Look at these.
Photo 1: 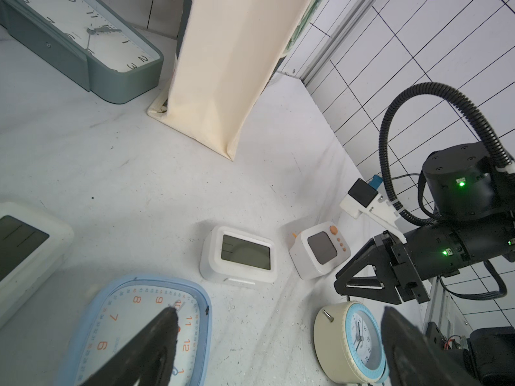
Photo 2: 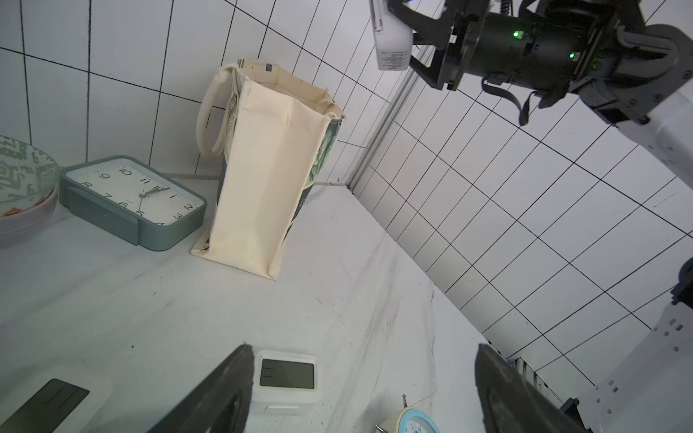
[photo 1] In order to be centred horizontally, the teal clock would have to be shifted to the right.
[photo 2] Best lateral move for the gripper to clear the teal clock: right.
